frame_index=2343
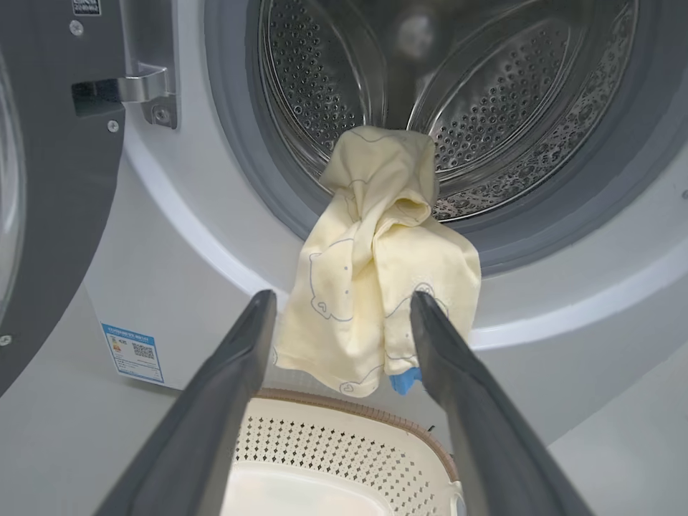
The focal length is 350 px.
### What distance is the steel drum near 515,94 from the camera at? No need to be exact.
About 0.53 m.

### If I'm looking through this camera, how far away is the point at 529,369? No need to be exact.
About 0.36 m.

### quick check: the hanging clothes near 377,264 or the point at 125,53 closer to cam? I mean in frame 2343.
The point at 125,53.

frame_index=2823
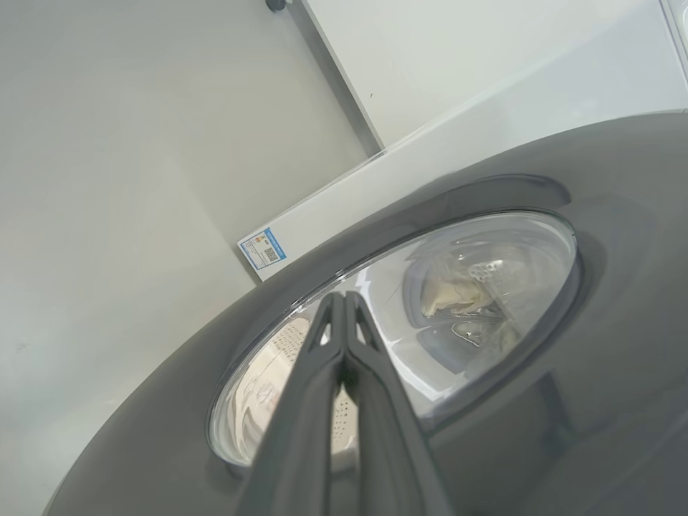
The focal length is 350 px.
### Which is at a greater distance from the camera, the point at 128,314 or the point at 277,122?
The point at 277,122.

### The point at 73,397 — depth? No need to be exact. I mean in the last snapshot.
About 0.50 m.

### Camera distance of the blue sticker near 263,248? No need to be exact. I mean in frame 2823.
About 0.69 m.

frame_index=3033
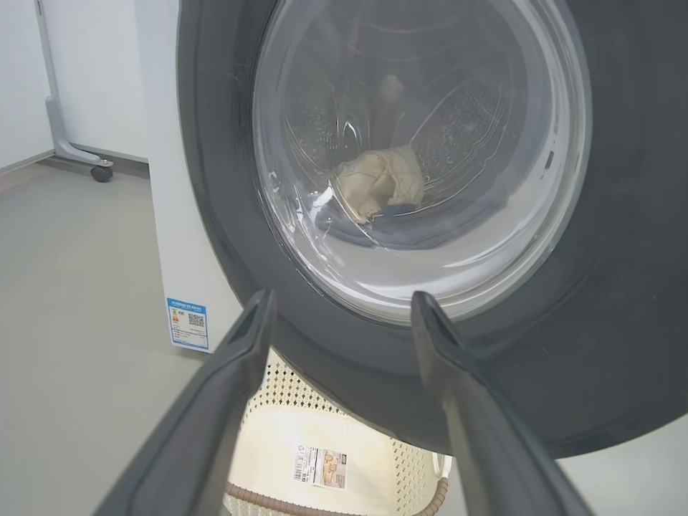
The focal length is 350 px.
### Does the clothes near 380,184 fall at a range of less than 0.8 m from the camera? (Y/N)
Y.

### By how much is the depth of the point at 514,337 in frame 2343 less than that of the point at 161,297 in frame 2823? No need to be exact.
0.29 m.

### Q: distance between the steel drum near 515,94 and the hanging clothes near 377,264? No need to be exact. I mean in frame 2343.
About 0.42 m.

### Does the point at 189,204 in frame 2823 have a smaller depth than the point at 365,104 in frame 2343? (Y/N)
N.

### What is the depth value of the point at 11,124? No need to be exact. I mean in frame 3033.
About 0.95 m.

